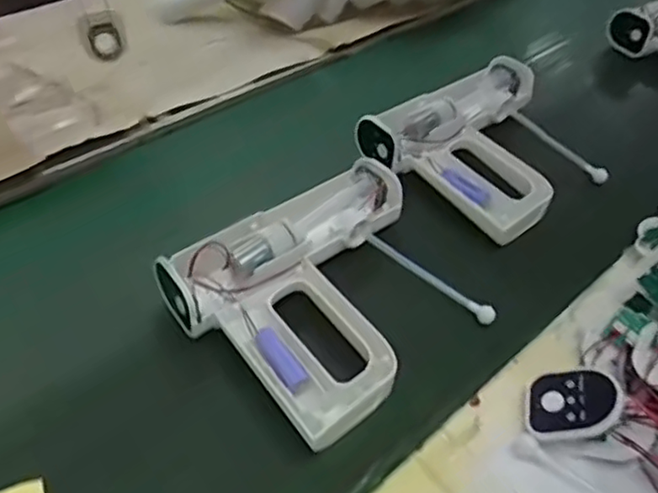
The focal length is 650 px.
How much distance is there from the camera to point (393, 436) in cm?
44.9

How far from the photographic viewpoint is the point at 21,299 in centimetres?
74.3

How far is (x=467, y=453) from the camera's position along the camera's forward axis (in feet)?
1.294

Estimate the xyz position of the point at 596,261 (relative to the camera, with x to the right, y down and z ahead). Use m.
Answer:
(0.261, 0.014, 0.631)

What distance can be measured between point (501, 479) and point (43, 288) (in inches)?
22.79

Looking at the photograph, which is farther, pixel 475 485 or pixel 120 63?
pixel 120 63

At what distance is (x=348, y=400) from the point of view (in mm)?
418

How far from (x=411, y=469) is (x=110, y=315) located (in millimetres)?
511

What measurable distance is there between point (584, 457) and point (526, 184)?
27.7cm

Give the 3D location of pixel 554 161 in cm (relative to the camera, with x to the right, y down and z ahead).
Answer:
(23.1, -8.7, 66.6)

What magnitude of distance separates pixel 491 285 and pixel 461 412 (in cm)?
16.9

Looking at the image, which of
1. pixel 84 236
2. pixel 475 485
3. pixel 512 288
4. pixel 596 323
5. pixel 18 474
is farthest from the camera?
pixel 84 236

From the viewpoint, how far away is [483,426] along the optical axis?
1.341 ft

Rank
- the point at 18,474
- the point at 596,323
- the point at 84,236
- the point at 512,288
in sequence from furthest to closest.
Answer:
the point at 84,236 → the point at 18,474 → the point at 512,288 → the point at 596,323

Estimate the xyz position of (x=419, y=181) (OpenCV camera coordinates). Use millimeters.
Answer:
(85, -61, 608)

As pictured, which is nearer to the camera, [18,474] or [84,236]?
[18,474]

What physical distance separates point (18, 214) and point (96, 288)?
4.84 inches

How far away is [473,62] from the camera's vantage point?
0.968 m

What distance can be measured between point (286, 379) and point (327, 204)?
0.573 ft

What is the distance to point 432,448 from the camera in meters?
0.399

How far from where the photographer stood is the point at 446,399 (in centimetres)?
47.8

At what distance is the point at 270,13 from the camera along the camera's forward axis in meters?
0.859

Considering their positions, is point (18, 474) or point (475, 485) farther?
point (18, 474)
